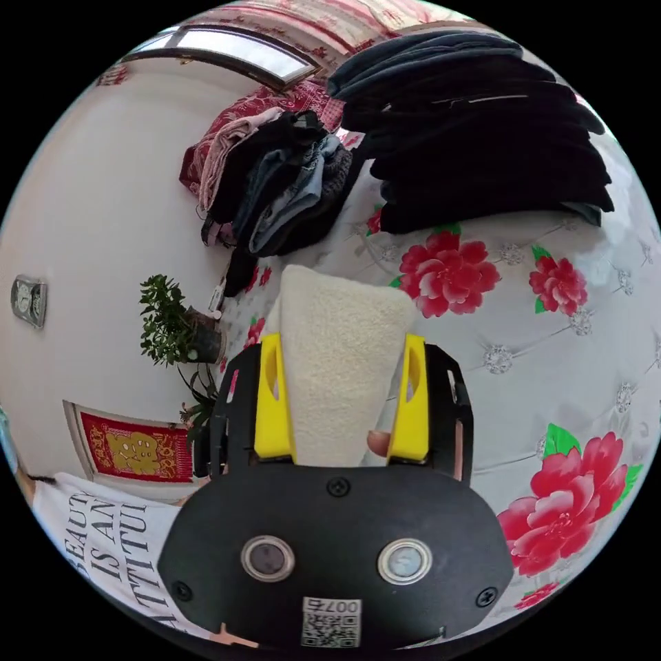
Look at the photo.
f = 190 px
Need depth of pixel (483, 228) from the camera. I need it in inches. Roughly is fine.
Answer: 9 in
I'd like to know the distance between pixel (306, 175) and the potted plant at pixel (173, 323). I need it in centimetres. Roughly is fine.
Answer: 93 cm
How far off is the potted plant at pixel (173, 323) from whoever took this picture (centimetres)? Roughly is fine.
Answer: 81 cm
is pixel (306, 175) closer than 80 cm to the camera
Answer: yes
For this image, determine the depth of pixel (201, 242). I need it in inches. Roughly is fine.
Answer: 46 in
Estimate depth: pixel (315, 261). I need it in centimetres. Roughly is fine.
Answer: 56 cm
